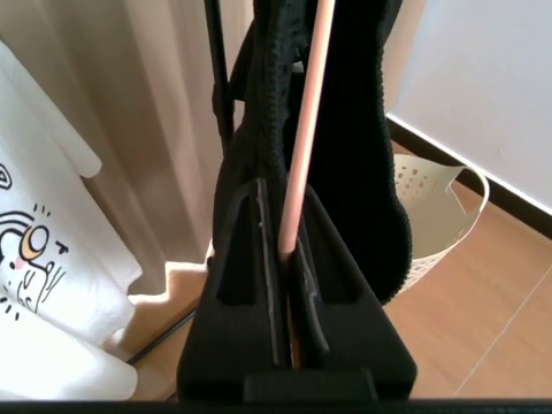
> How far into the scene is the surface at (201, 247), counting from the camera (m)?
Close to 1.188 m.
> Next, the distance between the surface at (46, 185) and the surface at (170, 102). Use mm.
approx 335 mm
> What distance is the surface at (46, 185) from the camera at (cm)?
Its depth is about 52.2 cm.
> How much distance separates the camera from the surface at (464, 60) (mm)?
That's 1227 mm.
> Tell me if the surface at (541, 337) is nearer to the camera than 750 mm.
No.
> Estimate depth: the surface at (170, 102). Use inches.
The camera is 30.5 in from the surface at (170, 102).
